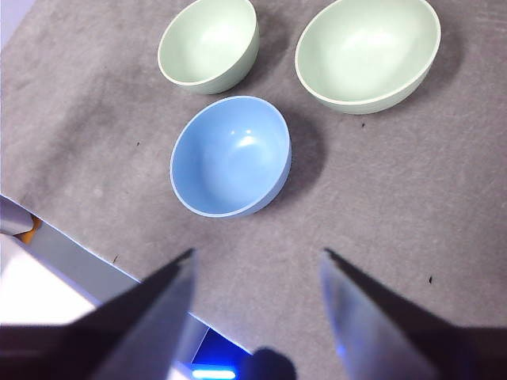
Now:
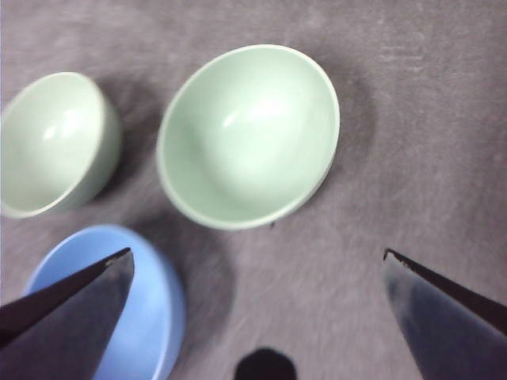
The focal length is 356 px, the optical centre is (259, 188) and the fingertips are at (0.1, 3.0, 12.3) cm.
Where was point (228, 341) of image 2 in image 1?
[314, 194]
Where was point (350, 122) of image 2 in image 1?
[441, 61]
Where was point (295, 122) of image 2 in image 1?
[398, 54]
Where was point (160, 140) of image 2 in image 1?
[297, 47]
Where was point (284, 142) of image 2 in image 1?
[385, 68]
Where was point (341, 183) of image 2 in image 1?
[424, 102]
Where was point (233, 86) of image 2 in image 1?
[357, 19]
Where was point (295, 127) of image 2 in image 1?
[397, 58]
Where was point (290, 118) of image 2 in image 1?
[394, 52]
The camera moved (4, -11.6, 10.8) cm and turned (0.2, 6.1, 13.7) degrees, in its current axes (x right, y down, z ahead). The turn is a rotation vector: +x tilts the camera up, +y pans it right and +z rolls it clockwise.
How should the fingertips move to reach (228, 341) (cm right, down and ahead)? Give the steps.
In image 1: (314, 194)
Lens distortion: small
Corrected for the turn = (314, 194) rotated by (-0.2, -6.1, -13.7) degrees = (276, 187)
Disparity in y = 187 - 341 = -154 px
Pixels from centre = 187 - 188 = -1 px
Depth = (focal length * move down - pixels from centre * move ahead) / disparity = (356 * (-11.6) - (-1) * 10.8) / (-154) = (-4129.6 - (-10.8)) / (-154) = -4118.8 / (-154) = 26.7 cm
Right of the camera = (x - centre x) * depth / focal length = (228 - 259) * 26.7 / 356 = -2.3 cm
Down from the camera = (y - centre y) * depth / focal length = (341 - 188) * 26.7 / 356 = 11.5 cm
From the fingertips = (right, down, depth) - fingertips = (-2.3, 11.5, 26.7) - (0.1, 3.0, 12.3) = (-2.4, 8.5, 14.4) cm
Between the fingers? no
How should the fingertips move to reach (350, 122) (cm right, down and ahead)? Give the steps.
In image 1: (441, 61)
Lens distortion: small
Corrected for the turn = (441, 61) rotated by (-0.2, -6.1, -13.7) degrees = (363, 34)
Disparity in y = 34 - 122 = -88 px
Pixels from centre = 34 - 188 = -154 px
Depth = (focal length * move down - pixels from centre * move ahead) / disparity = (356 * (-11.6) - (-154) * 10.8) / (-88) = (-4129.6 - (-1663.2)) / (-88) = -2466.4 / (-88) = 28.0 cm
Right of the camera = (x - centre x) * depth / focal length = (350 - 259) * 28.0 / 356 = 7.2 cm
Down from the camera = (y - centre y) * depth / focal length = (122 - 188) * 28.0 / 356 = -5.2 cm
From the fingertips = (right, down, depth) - fingertips = (7.2, -5.2, 28.0) - (0.1, 3.0, 12.3) = (7.1, -8.2, 15.7) cm
Between the fingers? no
